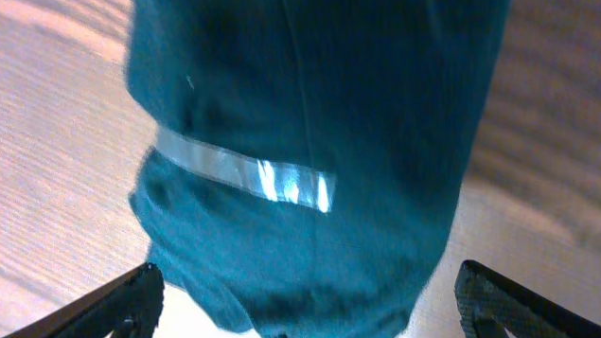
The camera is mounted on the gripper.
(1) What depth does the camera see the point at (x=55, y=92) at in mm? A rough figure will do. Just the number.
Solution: 162
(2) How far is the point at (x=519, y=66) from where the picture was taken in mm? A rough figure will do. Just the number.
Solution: 106
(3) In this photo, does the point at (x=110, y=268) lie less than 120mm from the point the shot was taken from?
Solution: No
